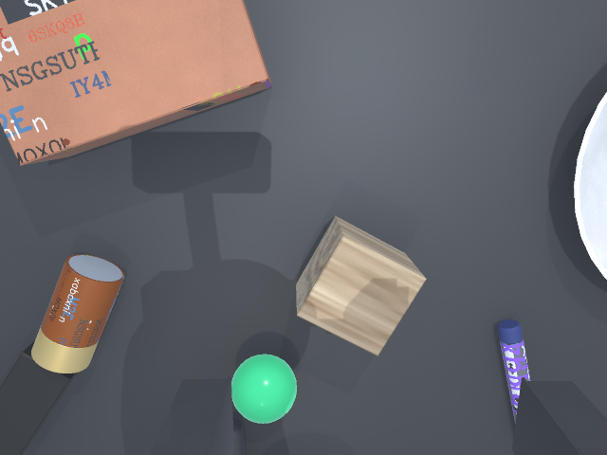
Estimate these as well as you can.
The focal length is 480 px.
Please report the distance between the lens and the battery located at 77,314. (in inches)
=> 10.5
Is the box located at 118,68 nearer the camera than the marker located at 513,358 is?
=> yes
What's the depth to the block located at 357,286 in inches?
=> 9.8
Depth to the ball located at 264,389, please. (in inches)
=> 10.8
What depth does the camera see pixel 593,79 at in inches?
=> 10.9
How far does the camera sit from pixel 493,184 in inches?
=> 11.4
What's the as-the-crow-flies distance from the marker located at 513,358 to the block located at 357,286 in inches?
=> 5.0
